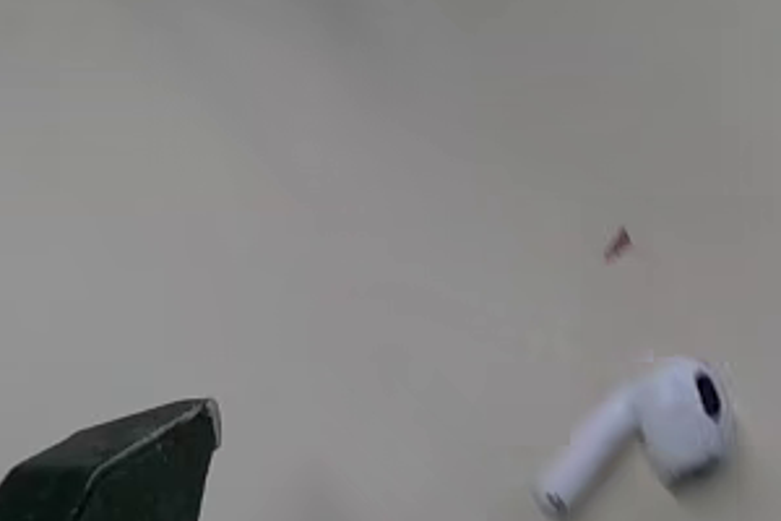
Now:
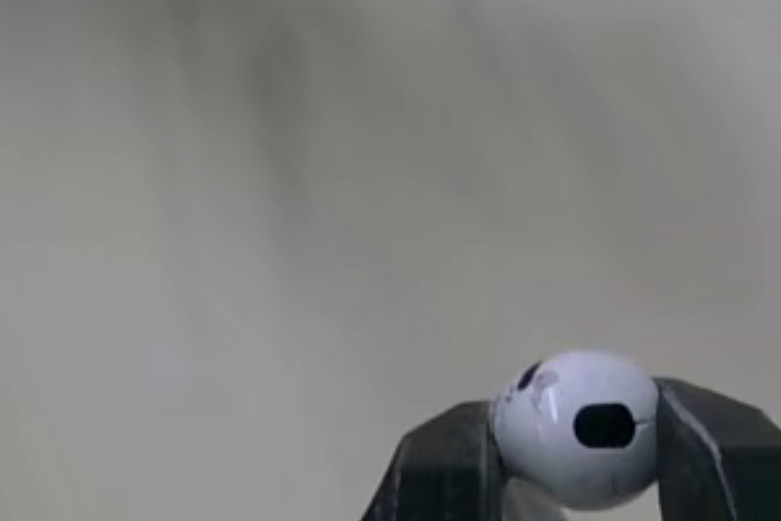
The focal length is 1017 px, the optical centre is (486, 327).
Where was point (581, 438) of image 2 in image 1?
moved
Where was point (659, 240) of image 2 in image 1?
out of view
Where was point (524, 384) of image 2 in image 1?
moved
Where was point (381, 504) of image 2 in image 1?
on the gripper
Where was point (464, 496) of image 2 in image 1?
on the gripper
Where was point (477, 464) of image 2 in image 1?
on the gripper
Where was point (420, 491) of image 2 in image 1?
on the gripper
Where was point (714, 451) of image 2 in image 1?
on the gripper
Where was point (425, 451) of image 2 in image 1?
on the gripper
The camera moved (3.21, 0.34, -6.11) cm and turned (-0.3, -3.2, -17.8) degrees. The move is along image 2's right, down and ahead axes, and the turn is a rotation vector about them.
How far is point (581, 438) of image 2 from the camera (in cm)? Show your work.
Match in image 1: it moved, so can't triangulate
Depth ≈ 9.3 cm
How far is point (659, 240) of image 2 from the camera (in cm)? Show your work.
Match in image 1: out of view, so can't triangulate
Depth ≈ 23.9 cm
